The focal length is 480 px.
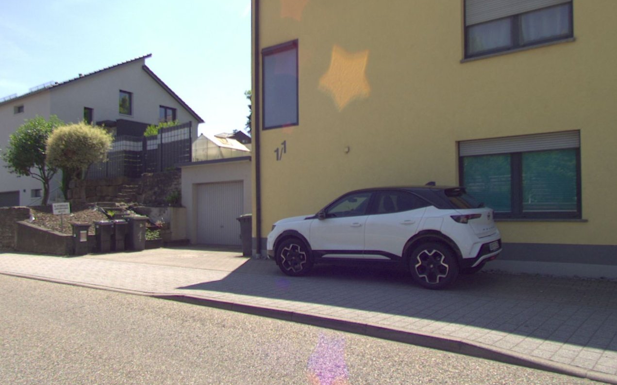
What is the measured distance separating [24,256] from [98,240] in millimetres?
2381

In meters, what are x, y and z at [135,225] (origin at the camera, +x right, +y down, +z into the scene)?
(-5.33, 0.98, 14.63)

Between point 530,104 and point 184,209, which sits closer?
point 530,104

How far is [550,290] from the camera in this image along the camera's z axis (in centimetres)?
705

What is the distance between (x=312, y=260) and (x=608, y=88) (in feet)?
17.7

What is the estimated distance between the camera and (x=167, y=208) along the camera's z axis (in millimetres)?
17101

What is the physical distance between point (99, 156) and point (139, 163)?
2.83 meters

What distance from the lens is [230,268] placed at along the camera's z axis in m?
10.2

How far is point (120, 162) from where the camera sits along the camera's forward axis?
2051 cm

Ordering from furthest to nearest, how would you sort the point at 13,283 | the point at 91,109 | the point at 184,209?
the point at 91,109 → the point at 184,209 → the point at 13,283

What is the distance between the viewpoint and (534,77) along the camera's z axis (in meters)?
8.59

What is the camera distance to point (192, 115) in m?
33.8

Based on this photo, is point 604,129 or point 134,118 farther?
point 134,118

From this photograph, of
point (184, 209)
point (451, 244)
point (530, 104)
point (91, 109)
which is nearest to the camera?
point (451, 244)

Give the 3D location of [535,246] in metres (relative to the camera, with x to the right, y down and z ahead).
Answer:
(3.83, 0.88, 8.43)

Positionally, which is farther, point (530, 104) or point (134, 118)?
point (134, 118)

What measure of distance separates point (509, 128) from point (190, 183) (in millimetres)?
11311

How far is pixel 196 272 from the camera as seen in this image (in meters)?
9.55

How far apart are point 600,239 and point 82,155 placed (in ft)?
53.3

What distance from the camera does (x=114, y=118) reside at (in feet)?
94.3

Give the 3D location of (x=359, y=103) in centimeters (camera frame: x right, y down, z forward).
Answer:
(108, -185, 1043)

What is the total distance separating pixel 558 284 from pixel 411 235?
2.41 metres

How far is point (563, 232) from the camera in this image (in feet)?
26.9
